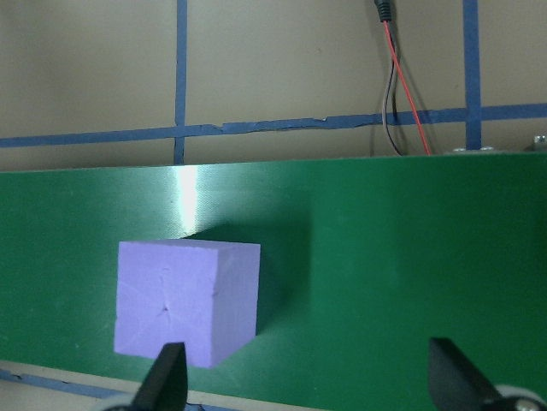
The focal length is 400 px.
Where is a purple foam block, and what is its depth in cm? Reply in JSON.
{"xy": [189, 291], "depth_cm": 19.9}
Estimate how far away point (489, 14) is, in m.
0.284
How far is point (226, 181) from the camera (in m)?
0.259
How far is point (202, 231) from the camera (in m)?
0.263
